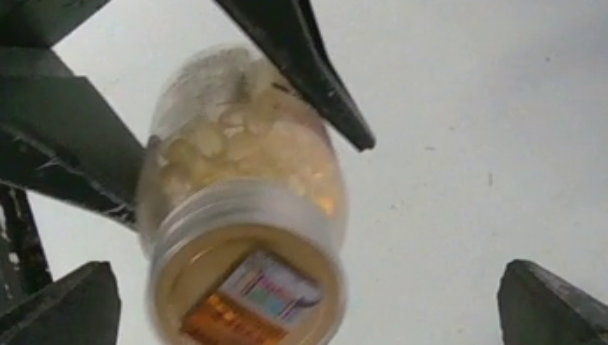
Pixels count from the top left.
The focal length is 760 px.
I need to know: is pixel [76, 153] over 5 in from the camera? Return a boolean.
true
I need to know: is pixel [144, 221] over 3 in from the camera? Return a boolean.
true
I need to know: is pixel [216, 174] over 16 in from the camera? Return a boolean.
false
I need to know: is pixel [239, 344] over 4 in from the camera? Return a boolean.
true
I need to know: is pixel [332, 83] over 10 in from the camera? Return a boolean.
false
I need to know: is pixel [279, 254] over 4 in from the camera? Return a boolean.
true
